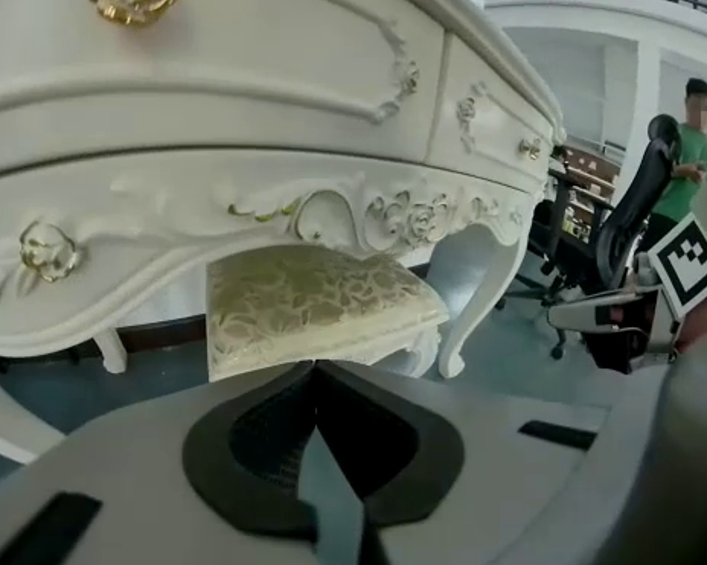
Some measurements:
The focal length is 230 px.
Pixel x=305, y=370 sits 98 mm from the camera.
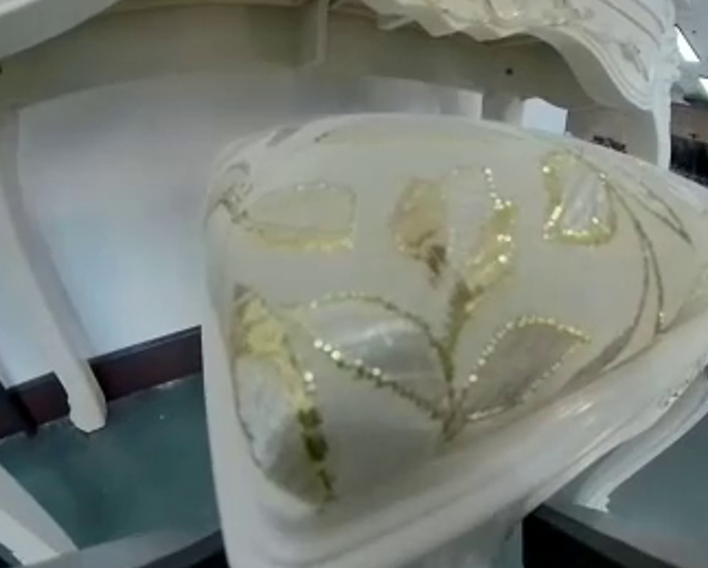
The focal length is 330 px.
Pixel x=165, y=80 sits 432 mm from the camera.
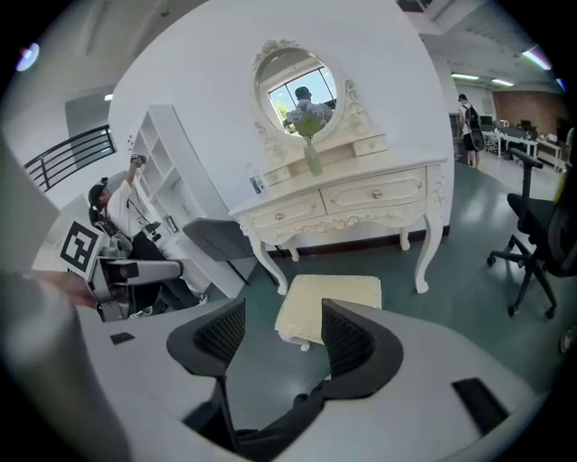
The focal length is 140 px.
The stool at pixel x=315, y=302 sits 463 mm from the camera.
